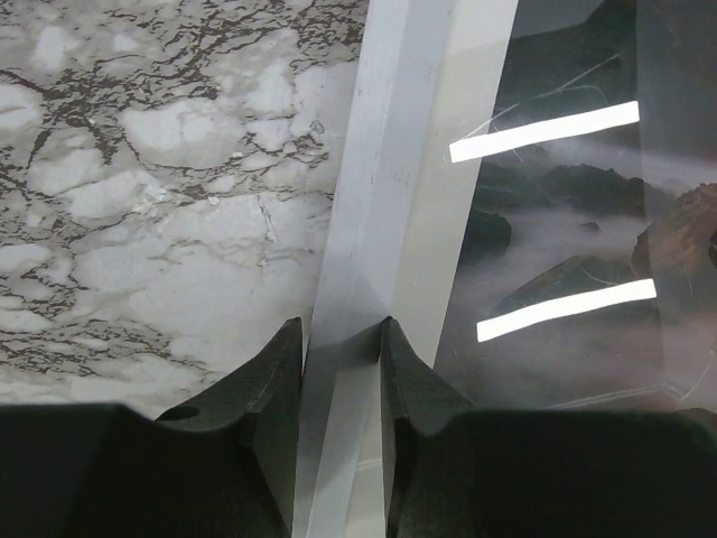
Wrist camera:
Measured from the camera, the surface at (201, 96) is fifteen centimetres away.
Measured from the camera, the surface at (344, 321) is fifteen centimetres away.
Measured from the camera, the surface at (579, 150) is fifteen centimetres away.
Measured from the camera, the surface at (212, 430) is five centimetres away.
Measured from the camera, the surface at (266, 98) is fifteen centimetres away.
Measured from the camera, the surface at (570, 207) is fifteen centimetres away.
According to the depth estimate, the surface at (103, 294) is sixteen centimetres from the camera.
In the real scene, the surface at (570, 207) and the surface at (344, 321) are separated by nine centimetres, point to point.
